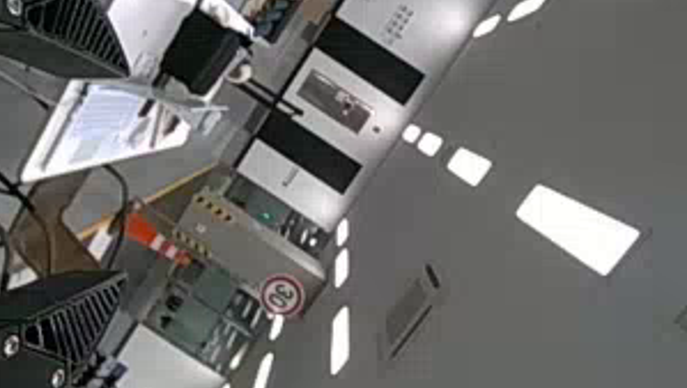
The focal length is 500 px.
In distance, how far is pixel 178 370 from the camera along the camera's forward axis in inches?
405.46

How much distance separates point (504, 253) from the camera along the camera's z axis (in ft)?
11.699

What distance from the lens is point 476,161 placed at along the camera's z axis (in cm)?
525.4

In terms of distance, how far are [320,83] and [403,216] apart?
4746 millimetres

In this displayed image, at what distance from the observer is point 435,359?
11.626ft

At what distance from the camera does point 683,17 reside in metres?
3.327

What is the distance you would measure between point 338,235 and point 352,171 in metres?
1.499

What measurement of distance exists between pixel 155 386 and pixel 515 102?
870.4 centimetres

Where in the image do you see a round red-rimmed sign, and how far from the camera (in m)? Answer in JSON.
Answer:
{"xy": [281, 295], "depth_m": 5.002}

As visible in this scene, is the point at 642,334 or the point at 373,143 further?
the point at 373,143

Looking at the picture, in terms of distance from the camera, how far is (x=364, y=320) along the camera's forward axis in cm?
542.7

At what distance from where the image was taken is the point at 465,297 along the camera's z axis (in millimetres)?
3687

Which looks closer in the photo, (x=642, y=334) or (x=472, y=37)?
(x=642, y=334)

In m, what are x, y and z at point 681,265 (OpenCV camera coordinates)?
(1.353, 0.285, 2.143)

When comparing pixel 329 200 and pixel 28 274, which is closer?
pixel 28 274

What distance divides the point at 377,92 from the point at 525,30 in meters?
4.084

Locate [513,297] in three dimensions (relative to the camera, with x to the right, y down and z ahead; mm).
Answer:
(1010, 619, 3117)

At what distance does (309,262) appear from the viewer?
8.467 metres
